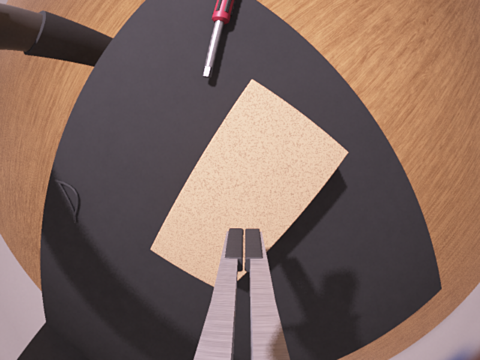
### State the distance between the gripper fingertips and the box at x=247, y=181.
5.0 centimeters away.

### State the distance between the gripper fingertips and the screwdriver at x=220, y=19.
18.9 centimeters away.

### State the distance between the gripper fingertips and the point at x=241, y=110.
8.3 centimeters away.

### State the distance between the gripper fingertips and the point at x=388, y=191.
20.3 centimeters away.

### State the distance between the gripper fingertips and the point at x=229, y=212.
5.0 centimeters away.

